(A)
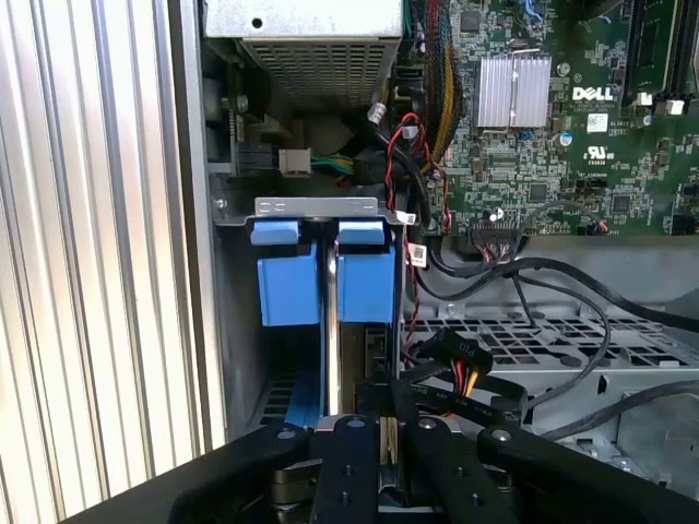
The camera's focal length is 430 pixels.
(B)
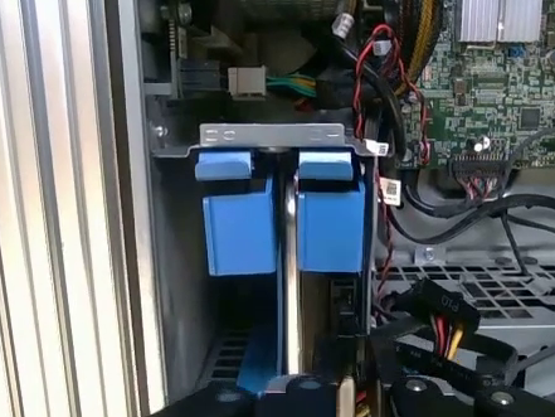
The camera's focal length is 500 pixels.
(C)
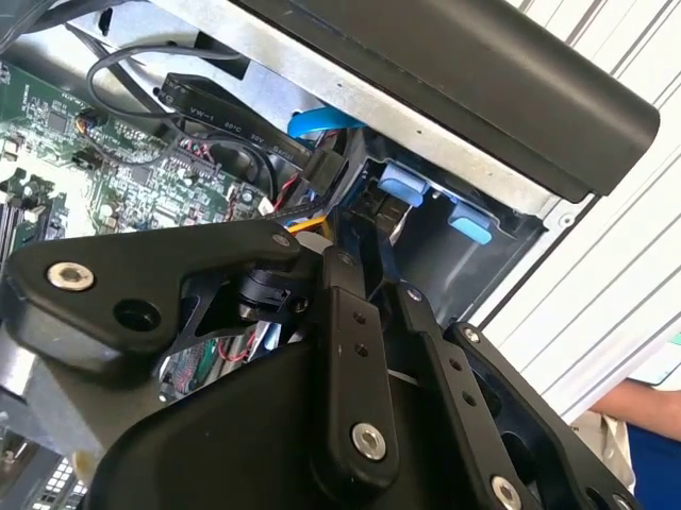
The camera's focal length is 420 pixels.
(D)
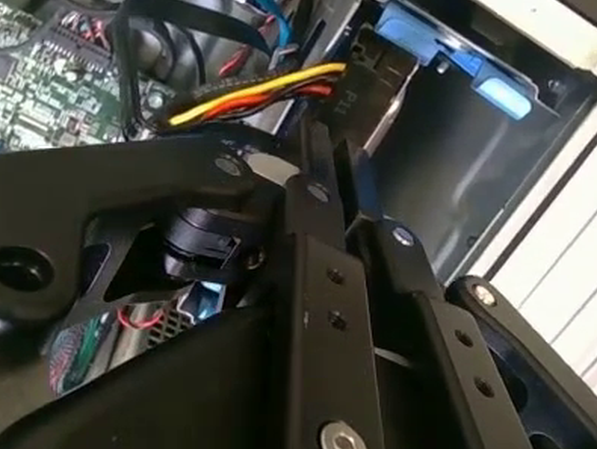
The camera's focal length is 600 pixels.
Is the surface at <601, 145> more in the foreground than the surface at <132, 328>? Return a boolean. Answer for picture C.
False

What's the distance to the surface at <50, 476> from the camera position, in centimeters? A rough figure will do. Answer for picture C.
39

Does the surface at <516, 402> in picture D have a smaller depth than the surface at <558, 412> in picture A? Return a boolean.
True

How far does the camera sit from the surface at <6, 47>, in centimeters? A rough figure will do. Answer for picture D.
27

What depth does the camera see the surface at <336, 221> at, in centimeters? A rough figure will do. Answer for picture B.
16

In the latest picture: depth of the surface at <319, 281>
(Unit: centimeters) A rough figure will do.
9

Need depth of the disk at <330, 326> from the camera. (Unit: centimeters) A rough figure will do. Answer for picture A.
17

